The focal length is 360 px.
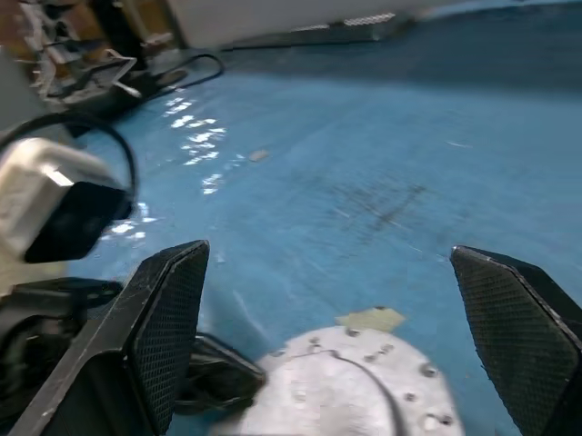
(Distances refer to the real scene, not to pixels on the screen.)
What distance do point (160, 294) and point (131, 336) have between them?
1.1 centimetres

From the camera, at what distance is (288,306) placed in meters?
0.21

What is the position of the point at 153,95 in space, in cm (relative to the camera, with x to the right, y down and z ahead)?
(-28.7, -26.4, 75.4)

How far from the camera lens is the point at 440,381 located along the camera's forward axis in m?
0.13

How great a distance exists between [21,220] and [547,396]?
0.17m

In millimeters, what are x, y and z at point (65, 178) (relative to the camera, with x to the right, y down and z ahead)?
(-85, -16, 135)

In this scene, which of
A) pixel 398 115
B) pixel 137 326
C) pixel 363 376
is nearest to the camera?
pixel 137 326

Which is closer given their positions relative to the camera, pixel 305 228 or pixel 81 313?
pixel 81 313

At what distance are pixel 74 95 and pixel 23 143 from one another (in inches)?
27.29

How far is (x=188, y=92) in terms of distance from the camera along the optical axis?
0.70m

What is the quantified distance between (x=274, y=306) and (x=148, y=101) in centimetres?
67.1

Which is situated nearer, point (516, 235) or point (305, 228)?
point (516, 235)

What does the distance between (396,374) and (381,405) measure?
0.057ft

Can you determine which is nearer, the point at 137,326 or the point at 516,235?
the point at 137,326

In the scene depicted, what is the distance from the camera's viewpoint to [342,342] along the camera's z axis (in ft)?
0.49

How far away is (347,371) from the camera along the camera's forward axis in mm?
130

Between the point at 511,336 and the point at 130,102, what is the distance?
787 mm

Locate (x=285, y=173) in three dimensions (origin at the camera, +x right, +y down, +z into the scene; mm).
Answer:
(-3, -44, 337)

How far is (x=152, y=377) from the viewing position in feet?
0.21

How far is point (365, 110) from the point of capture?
1.292ft

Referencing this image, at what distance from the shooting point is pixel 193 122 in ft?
1.76

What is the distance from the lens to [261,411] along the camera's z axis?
12.9 cm

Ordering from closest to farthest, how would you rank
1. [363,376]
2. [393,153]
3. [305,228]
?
[363,376]
[305,228]
[393,153]
